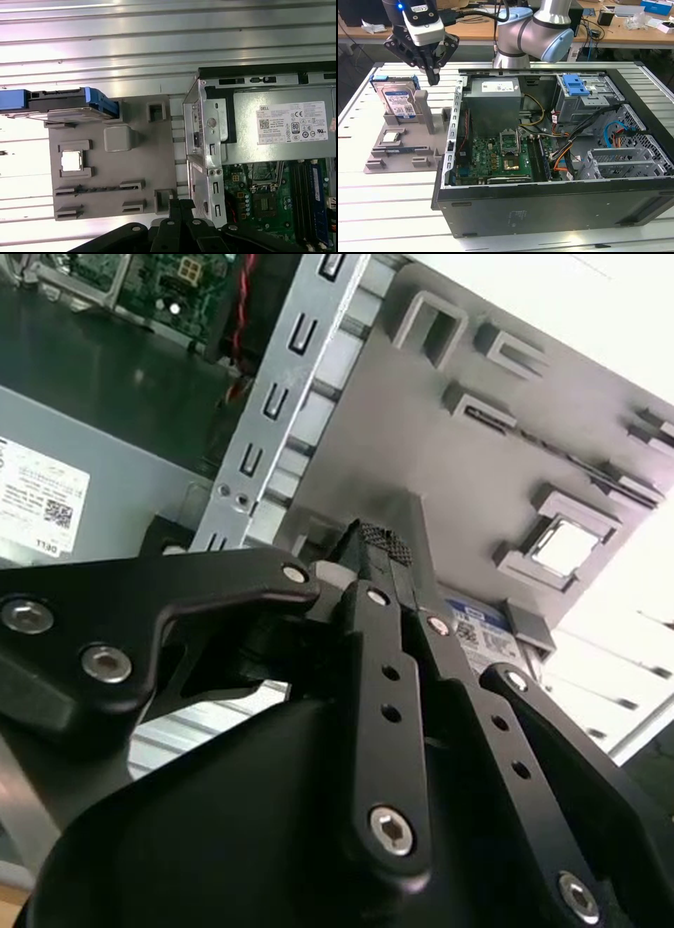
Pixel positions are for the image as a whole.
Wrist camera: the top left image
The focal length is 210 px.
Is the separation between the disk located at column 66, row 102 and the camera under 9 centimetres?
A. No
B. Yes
A. No
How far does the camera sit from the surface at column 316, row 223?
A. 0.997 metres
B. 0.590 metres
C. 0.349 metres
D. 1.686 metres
C. 0.349 metres
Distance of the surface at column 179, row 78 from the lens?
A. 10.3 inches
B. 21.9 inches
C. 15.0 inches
C. 15.0 inches
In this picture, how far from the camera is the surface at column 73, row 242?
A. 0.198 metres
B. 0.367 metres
B. 0.367 metres
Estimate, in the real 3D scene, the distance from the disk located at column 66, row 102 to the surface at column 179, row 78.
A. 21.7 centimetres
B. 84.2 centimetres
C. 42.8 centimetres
A. 21.7 centimetres
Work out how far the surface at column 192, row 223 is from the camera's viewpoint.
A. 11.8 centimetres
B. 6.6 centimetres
A. 11.8 centimetres
